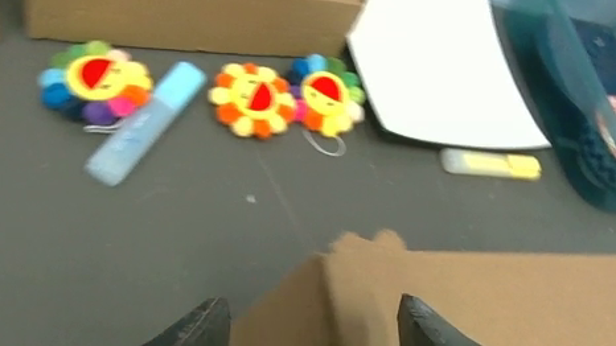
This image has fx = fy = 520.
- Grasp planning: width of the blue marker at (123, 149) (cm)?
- 2.2 cm
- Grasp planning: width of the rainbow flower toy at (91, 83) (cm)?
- 6.7 cm
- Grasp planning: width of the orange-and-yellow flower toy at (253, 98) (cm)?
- 6.9 cm
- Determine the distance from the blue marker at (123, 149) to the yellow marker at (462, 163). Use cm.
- 30.2 cm
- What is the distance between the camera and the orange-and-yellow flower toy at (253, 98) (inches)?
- 15.7 in
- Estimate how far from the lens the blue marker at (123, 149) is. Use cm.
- 34.1 cm
